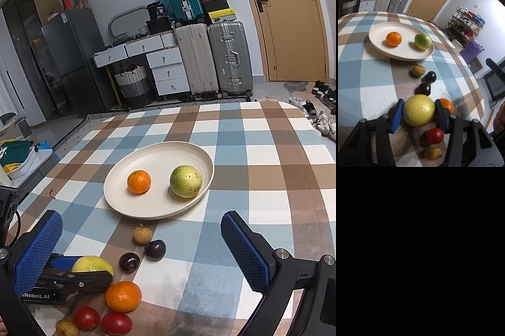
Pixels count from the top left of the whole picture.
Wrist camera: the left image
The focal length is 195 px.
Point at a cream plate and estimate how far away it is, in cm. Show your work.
Pixel: (205, 157)
Edges: (107, 203), (212, 160)
Span in the image = sqrt((212 - 107)**2 + (203 - 160)**2) = 113 px
Physical span ~ 20.2 cm
Depth = focal length * physical span / span in the image = 195 * 20.2 / 113 = 34.9 cm
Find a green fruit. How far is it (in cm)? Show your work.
Pixel: (185, 181)
Edges: (186, 164), (186, 198)
Span in the image = 198 - 164 = 34 px
Physical span ~ 5.2 cm
Depth = focal length * physical span / span in the image = 195 * 5.2 / 34 = 29.8 cm
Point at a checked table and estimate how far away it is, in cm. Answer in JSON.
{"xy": [275, 161], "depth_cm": 31.0}
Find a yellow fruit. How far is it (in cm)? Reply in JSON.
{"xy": [92, 264], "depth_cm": 20.0}
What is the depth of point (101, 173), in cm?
45.5
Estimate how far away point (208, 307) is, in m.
0.161
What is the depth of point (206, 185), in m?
0.312
